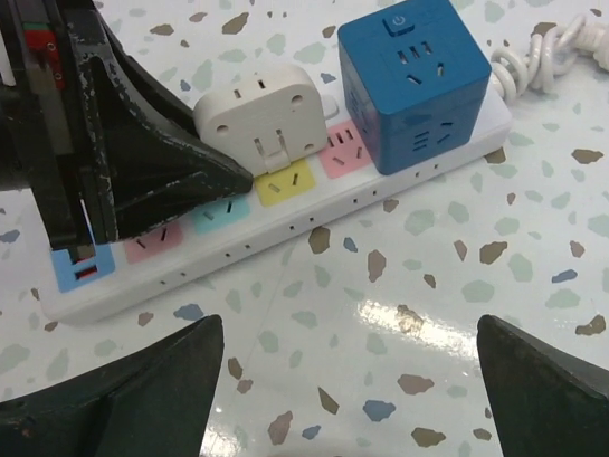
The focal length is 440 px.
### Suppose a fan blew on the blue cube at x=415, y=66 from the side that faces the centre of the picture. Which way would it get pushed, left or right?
right

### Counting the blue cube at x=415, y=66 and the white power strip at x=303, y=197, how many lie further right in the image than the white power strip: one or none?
one

